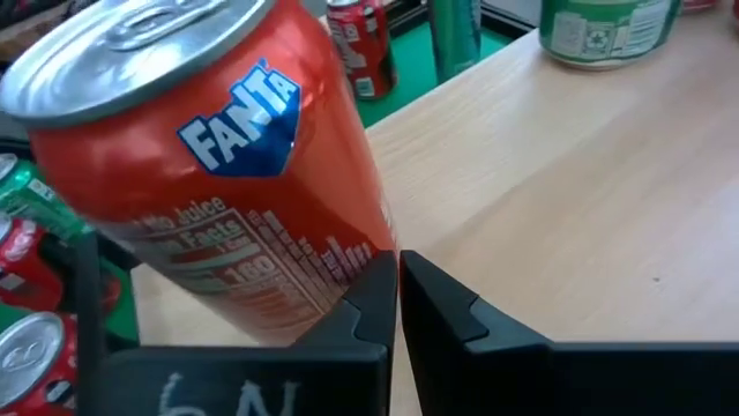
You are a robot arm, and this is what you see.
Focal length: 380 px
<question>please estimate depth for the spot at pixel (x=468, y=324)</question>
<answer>6.4 cm</answer>
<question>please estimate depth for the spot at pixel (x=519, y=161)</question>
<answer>18.5 cm</answer>
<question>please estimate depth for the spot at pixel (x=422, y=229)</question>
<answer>17.4 cm</answer>
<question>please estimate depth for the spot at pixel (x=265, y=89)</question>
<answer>6.7 cm</answer>
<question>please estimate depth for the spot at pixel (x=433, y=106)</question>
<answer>22.4 cm</answer>
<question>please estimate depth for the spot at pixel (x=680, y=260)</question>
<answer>13.8 cm</answer>
